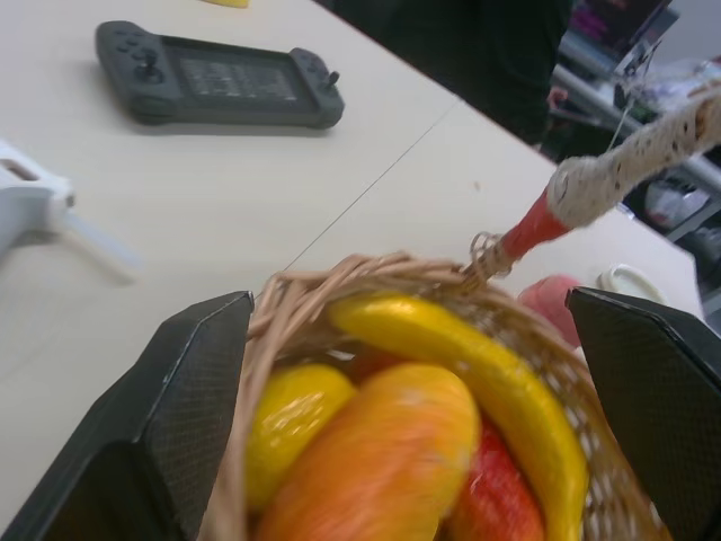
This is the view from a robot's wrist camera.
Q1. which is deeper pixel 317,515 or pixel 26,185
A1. pixel 26,185

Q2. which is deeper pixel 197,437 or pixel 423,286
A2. pixel 423,286

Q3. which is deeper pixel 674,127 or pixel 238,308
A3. pixel 674,127

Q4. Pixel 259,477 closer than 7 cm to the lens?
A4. Nope.

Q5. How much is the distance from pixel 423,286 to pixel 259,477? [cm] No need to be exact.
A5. 11

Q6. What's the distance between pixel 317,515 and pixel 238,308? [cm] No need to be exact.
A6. 8

